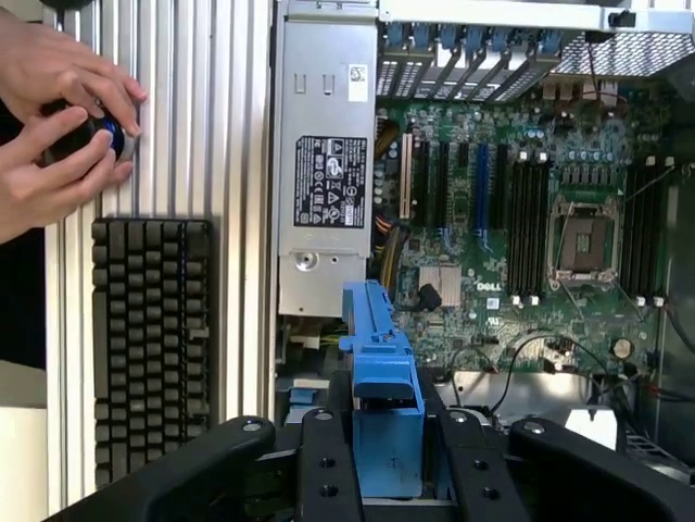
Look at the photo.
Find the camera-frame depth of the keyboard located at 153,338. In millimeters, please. Roughly 451 mm.
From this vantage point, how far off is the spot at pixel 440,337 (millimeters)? Around 467 mm.
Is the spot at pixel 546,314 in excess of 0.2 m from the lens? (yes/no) Yes
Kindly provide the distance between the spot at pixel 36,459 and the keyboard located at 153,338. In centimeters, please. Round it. Straight line: 31 cm.
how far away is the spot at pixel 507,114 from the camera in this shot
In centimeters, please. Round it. Maybe 45 cm.
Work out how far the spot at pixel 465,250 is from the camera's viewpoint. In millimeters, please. Somewhere near 461 mm.
